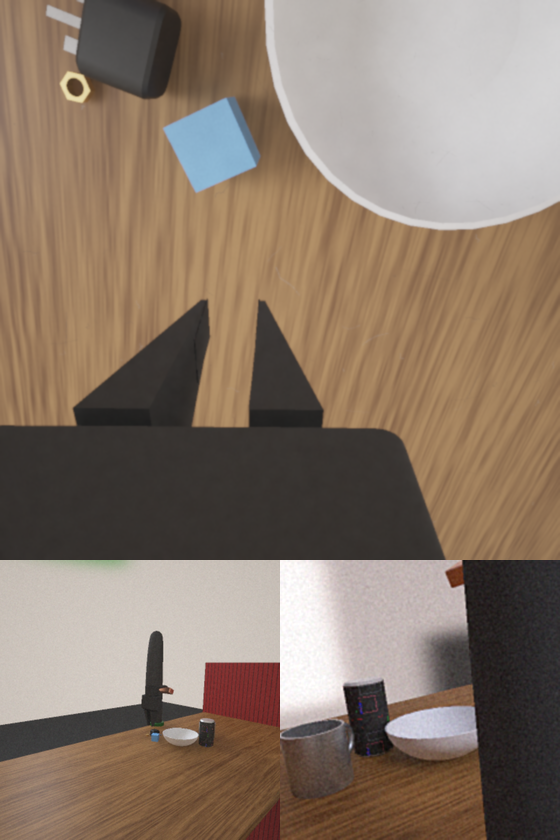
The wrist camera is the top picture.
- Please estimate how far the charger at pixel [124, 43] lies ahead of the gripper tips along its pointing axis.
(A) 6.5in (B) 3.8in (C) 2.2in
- (C) 2.2in
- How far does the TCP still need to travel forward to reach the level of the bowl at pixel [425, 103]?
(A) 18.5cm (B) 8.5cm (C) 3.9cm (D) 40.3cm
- (B) 8.5cm
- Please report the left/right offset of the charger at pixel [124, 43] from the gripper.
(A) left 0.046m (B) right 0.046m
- (A) left 0.046m
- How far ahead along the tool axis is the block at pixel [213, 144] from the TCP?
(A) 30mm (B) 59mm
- (B) 59mm
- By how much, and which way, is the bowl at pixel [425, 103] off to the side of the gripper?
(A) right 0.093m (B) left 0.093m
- (A) right 0.093m
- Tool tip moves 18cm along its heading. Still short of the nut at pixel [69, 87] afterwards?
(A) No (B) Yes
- (A) No
